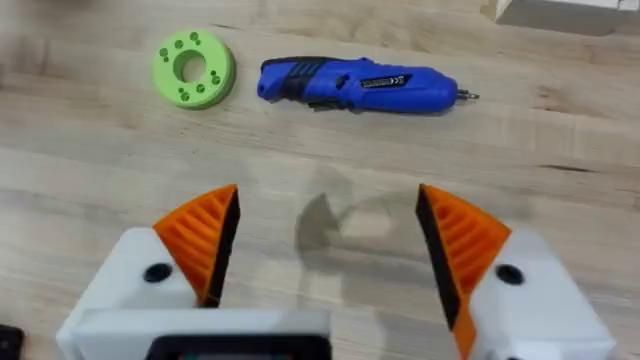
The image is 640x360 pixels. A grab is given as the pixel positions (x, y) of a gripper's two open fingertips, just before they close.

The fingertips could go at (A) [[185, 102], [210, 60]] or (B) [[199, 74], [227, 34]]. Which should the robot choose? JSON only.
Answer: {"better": "B", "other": "too_narrow"}

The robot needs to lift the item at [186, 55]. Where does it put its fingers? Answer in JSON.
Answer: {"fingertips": [[166, 107], [195, 73]]}

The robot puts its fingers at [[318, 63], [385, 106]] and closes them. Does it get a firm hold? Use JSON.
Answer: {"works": false, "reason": "too_narrow"}

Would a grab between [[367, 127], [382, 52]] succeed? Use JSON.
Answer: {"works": true}

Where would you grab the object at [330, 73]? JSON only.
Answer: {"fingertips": [[352, 121], [357, 53]]}

